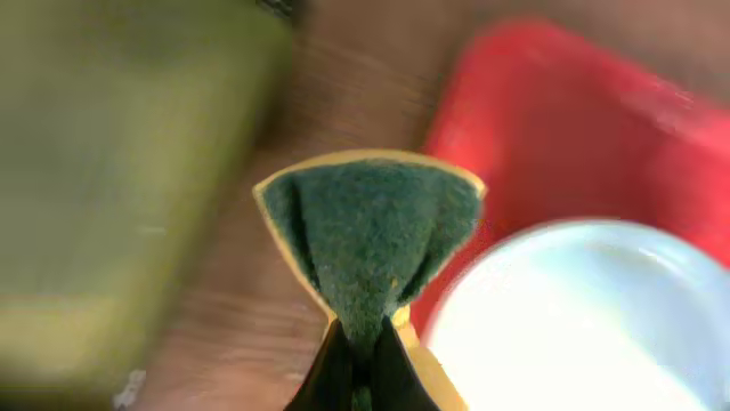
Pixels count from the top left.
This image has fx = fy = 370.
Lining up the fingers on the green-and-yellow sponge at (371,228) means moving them zero centimetres right and three centimetres up.
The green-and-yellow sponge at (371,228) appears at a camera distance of nine centimetres.
